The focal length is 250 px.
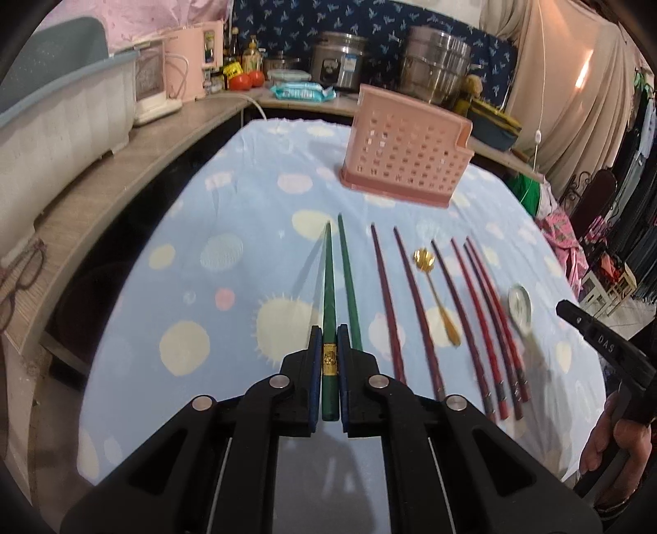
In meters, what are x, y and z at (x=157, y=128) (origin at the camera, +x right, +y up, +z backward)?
(-0.347, 0.279, -0.368)

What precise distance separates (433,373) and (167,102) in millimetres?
740

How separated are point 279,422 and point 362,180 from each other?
33.8cm

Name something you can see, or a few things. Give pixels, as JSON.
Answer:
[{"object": "green chopstick", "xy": [328, 287]}]

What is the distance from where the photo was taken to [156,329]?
0.177m

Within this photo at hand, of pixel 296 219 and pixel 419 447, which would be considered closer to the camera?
pixel 419 447

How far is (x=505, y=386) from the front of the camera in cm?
18.9

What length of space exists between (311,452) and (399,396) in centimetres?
12.3

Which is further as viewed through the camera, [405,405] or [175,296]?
[175,296]

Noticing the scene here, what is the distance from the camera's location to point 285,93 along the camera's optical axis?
2.085 feet

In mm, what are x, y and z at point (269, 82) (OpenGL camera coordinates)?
(-223, 681, -737)

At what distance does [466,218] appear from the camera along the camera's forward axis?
0.370m

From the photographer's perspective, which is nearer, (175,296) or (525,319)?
(175,296)

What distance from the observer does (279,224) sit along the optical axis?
282 millimetres

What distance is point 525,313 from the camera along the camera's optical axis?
0.833 feet

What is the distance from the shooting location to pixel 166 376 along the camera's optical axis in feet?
0.506

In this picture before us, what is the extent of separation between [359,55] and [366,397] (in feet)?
3.556

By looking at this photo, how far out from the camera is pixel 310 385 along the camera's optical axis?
0.243ft
